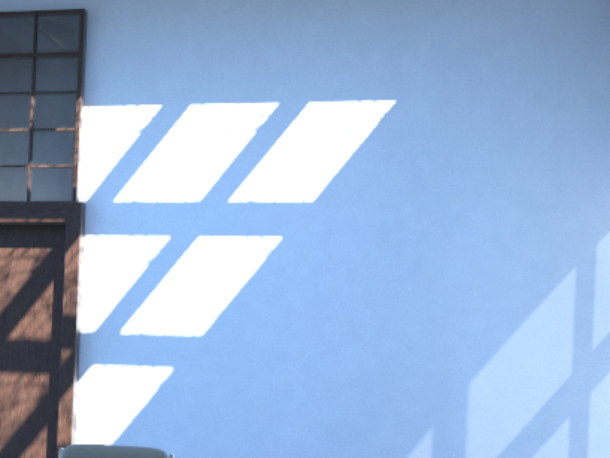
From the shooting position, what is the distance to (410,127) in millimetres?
8461

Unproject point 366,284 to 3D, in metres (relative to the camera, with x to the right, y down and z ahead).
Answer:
(0.38, 0.35, 8.37)

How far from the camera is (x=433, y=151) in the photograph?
27.6 feet

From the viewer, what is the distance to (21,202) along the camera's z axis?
28.6 ft

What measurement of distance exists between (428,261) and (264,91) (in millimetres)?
1518

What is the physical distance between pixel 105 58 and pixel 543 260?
3112 millimetres

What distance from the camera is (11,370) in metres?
8.71

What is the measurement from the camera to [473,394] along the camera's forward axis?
816 cm

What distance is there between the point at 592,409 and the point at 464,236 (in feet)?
4.25

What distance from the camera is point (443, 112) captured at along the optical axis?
845cm

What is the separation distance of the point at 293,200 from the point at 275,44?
1009 millimetres

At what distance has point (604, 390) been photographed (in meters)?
8.05

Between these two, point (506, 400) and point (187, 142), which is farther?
point (187, 142)

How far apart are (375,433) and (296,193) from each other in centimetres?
160

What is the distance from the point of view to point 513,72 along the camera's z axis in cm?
841

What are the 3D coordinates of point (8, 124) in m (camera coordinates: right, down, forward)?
(-1.98, -0.70, 8.85)

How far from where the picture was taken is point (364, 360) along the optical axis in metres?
8.30

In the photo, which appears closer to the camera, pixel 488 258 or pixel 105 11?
pixel 488 258

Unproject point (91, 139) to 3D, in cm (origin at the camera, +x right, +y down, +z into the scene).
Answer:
(-141, -59, 879)

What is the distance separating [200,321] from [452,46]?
2.30 metres
